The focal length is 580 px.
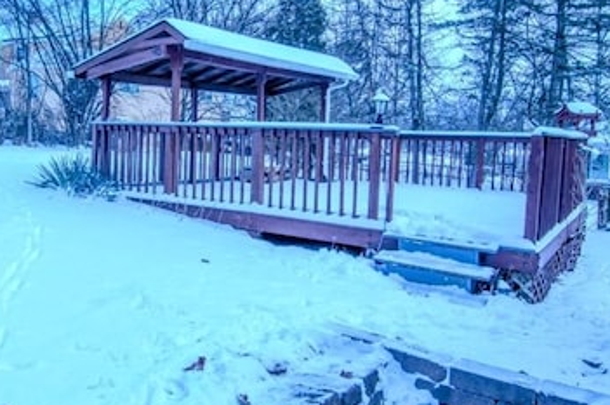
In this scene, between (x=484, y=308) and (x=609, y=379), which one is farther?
(x=484, y=308)

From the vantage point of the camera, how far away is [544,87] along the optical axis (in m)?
17.0

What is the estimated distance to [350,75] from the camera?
11.5 meters

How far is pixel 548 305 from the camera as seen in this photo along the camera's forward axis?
19.5 ft

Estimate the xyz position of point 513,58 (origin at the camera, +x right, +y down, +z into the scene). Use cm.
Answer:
(581, -416, 1731)

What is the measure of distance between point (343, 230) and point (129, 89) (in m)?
15.3

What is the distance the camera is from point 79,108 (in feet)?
55.1

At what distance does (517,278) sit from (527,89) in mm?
13234

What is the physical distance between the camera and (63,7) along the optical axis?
1694 cm

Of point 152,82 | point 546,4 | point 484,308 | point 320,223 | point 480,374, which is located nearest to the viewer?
point 480,374

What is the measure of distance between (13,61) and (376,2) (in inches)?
482

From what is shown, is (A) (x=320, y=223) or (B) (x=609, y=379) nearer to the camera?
(B) (x=609, y=379)

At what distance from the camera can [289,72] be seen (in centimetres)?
982

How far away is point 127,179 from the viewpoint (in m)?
8.14

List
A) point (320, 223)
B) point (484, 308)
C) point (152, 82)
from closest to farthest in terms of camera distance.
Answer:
point (484, 308), point (320, 223), point (152, 82)

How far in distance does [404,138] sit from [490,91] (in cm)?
847

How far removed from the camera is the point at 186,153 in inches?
312

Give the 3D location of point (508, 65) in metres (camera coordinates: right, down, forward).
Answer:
(5.74, -4.02, 17.55)

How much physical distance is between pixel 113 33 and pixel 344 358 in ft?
56.0

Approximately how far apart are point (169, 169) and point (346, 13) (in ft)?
46.6

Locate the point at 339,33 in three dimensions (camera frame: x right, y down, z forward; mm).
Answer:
(1146, -5900, 20135)

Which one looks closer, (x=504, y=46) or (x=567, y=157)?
(x=567, y=157)

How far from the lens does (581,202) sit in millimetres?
10442
